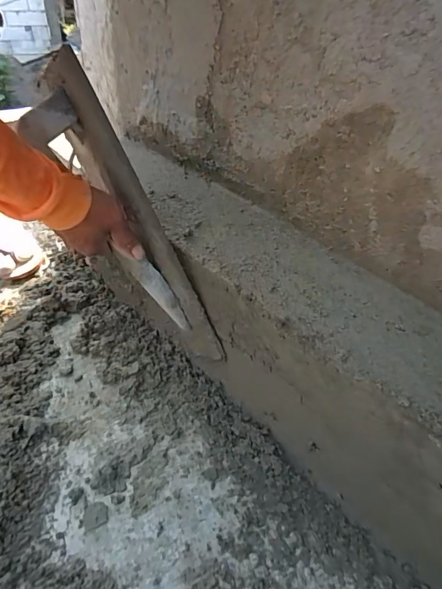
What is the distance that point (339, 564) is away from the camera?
0.465m

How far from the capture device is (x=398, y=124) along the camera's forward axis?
349mm

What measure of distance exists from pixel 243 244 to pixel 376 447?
0.255 m

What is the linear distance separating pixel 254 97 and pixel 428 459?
1.324ft

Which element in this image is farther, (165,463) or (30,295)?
(30,295)

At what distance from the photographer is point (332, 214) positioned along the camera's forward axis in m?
0.447

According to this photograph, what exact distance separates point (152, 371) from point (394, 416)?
0.357 m

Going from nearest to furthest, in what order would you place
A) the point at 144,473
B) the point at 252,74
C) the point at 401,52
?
the point at 401,52 < the point at 252,74 < the point at 144,473

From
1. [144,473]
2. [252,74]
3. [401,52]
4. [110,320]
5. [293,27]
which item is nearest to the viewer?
[401,52]

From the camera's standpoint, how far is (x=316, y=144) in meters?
0.426

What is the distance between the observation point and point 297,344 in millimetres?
429

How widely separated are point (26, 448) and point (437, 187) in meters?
0.540

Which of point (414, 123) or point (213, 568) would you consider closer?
point (414, 123)

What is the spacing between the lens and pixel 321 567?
463 mm

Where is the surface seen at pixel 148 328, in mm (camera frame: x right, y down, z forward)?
(-114, 51, 683)

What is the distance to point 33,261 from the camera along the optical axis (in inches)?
31.67

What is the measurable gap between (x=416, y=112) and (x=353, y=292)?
0.597 feet

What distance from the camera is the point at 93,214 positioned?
44.5 centimetres

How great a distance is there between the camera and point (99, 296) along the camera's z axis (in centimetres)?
73.9

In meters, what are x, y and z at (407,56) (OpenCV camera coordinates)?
(0.151, -0.194, 0.321)

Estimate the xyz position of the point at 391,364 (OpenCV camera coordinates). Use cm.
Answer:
(15.6, 6.3, 38.5)

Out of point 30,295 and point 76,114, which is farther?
point 30,295

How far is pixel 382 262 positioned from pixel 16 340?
0.524 m
